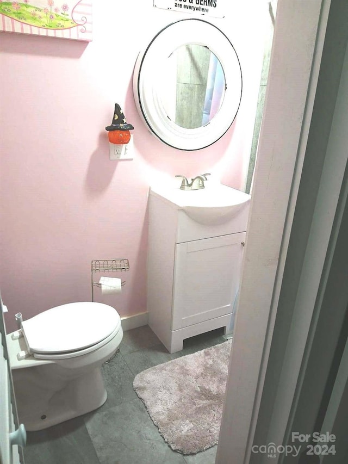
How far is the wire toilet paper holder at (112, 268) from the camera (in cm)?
206.2
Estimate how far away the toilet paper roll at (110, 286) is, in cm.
186.4
